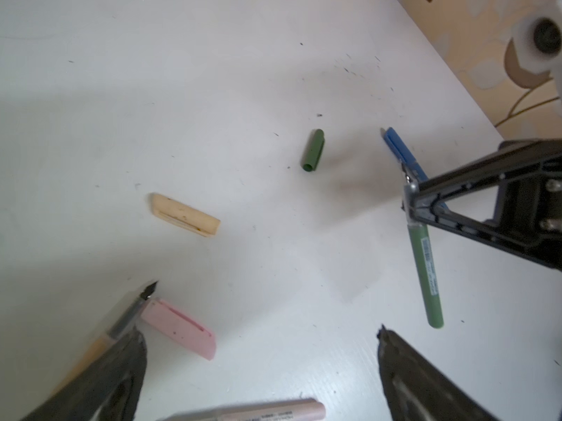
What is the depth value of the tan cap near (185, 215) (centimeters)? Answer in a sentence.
The distance from the camera to the tan cap near (185, 215) is 19.0 cm.
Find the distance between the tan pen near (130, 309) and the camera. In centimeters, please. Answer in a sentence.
From where the picture was taken, the tan pen near (130, 309) is about 15.5 cm away.
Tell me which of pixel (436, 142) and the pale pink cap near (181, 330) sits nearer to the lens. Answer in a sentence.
Of pixel (436, 142) and the pale pink cap near (181, 330), the camera is closer to the pale pink cap near (181, 330).
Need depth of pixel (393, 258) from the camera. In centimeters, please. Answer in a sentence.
Measured from the camera, pixel (393, 258) is 27.8 cm away.
